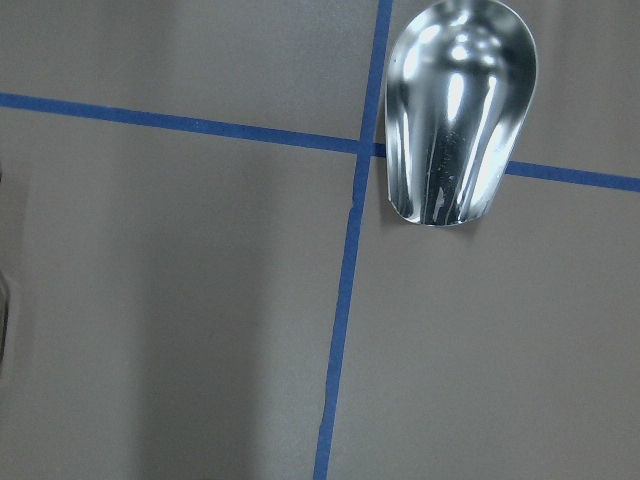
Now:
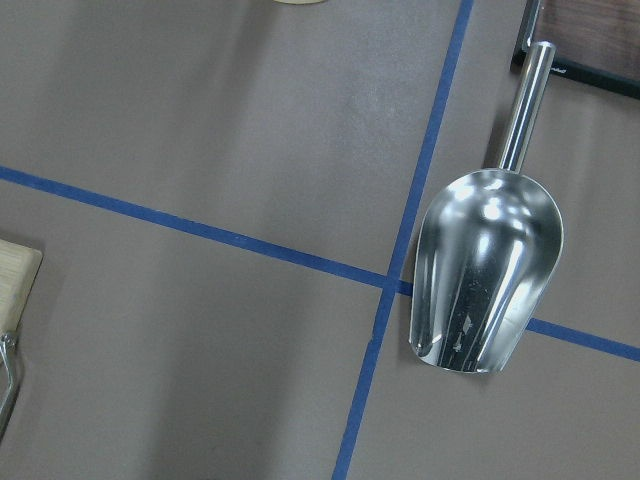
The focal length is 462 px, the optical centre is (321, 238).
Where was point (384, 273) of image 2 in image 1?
[357, 138]
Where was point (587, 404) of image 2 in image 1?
[575, 241]
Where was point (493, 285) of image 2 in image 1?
[470, 132]
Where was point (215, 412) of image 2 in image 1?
[207, 301]
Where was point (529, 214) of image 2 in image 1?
[499, 44]
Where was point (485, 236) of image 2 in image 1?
[456, 80]
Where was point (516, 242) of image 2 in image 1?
[489, 80]
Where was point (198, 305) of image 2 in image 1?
[170, 199]
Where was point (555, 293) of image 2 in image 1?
[536, 134]
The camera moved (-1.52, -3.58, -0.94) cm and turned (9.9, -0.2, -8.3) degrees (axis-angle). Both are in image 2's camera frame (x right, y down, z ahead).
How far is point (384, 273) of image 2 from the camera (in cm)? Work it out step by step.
Same point in image 1: (357, 138)
Lens distortion: small
With the camera's turn undone = (357, 138) rotated by (-9.9, 0.2, 8.3) degrees = (366, 225)
Parallax in y = 225 - 273 = -48 px
Pixels from centre = 225 - 238 = -13 px
Depth = (focal length · move down - pixels from centre · move ahead) / parallax = (462 · (-3.58) - (-13) · (-0.94)) / (-48) = (-1653.96 - 12.22) / (-48) = -1666.18 / (-48) = 34.7 cm
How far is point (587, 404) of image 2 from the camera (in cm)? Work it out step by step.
Same point in image 1: (575, 241)
Lens distortion: small
With the camera's turn undone = (575, 241) rotated by (-9.9, 0.2, 8.3) degrees = (574, 360)
Parallax in y = 360 - 404 = -44 px
Pixels from centre = 360 - 238 = 122 px
Depth = (focal length · move down - pixels from centre · move ahead) / parallax = (462 · (-3.58) - 122 · (-0.94)) / (-44) = (-1653.96 - (-114.68)) / (-44) = -1539.28 / (-44) = 35.0 cm
